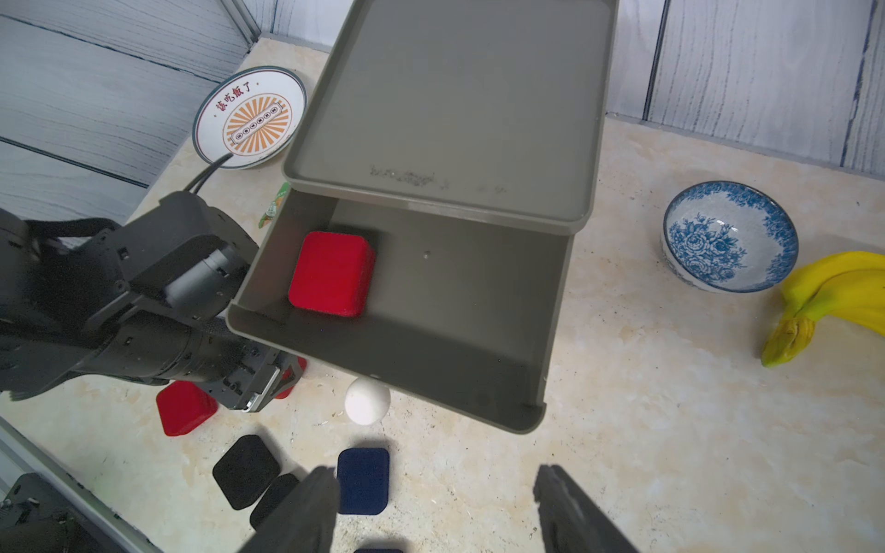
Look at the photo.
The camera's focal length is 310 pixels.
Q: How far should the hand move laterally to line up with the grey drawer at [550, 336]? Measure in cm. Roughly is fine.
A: 6 cm to the right or so.
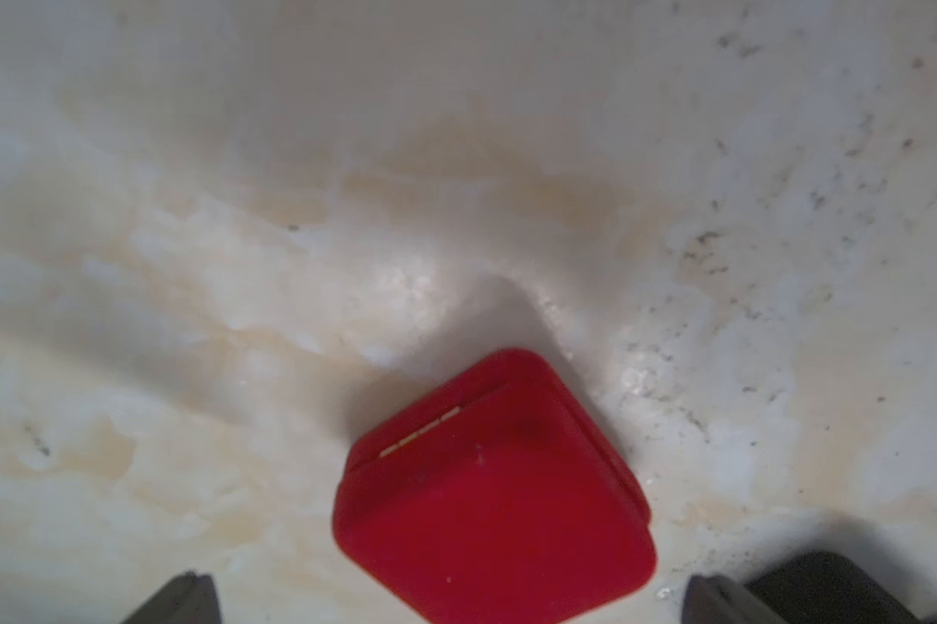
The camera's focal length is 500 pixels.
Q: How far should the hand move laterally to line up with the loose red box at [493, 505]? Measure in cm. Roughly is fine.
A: 1 cm to the right or so.
